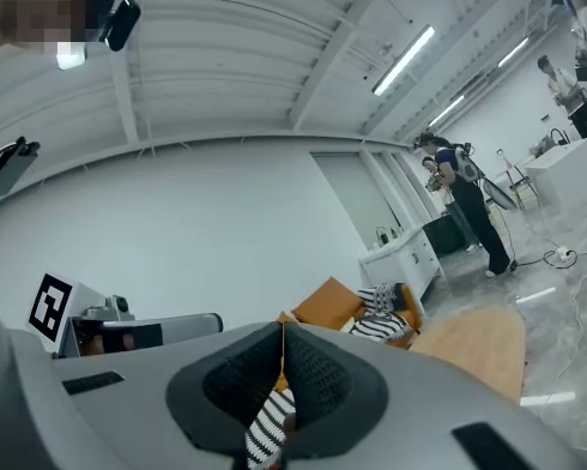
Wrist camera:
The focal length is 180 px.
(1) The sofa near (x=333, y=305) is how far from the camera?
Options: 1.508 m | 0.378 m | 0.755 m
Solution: 1.508 m
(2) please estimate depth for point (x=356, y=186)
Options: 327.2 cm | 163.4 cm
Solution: 327.2 cm
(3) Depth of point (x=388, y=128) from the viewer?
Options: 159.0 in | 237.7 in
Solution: 159.0 in
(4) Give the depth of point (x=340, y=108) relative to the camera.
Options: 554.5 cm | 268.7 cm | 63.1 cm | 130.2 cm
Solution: 268.7 cm
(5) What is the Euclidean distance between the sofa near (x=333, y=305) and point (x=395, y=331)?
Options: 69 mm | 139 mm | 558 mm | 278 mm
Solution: 558 mm
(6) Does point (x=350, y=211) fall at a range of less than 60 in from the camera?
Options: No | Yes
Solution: No
